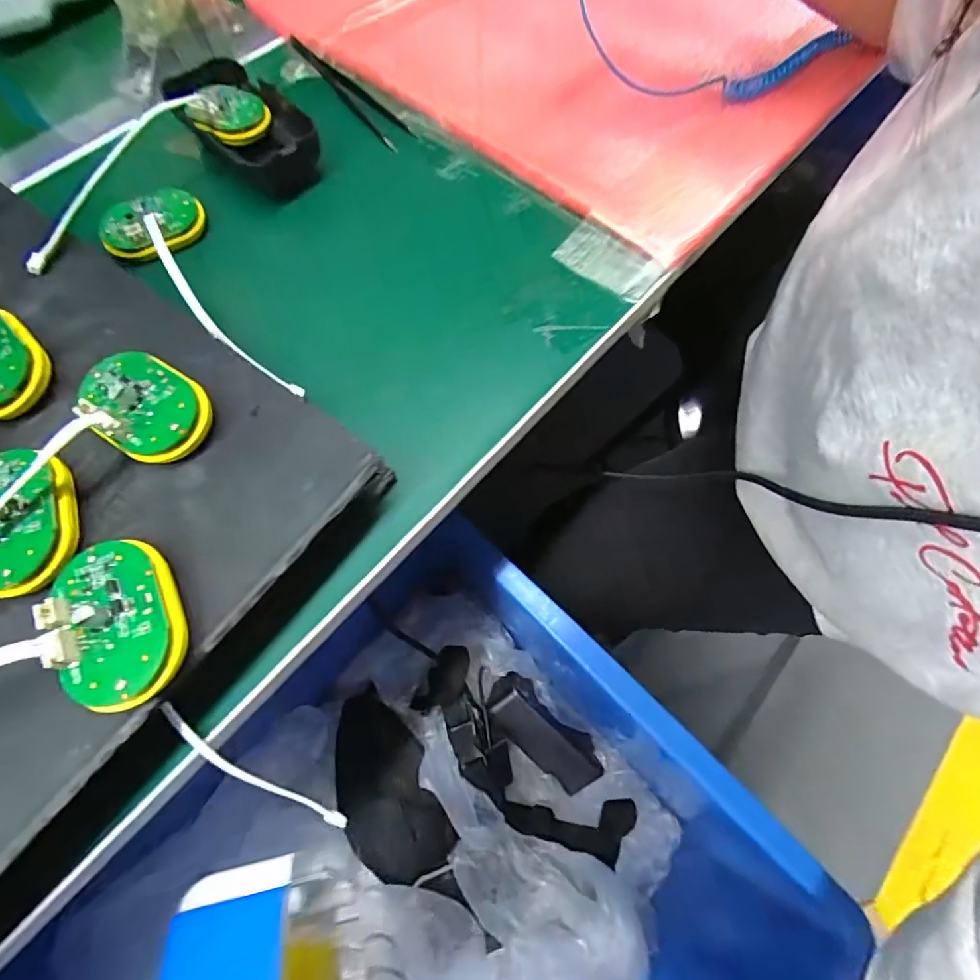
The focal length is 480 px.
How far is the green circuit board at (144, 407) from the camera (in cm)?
18.6
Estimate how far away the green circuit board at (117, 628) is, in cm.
15.3
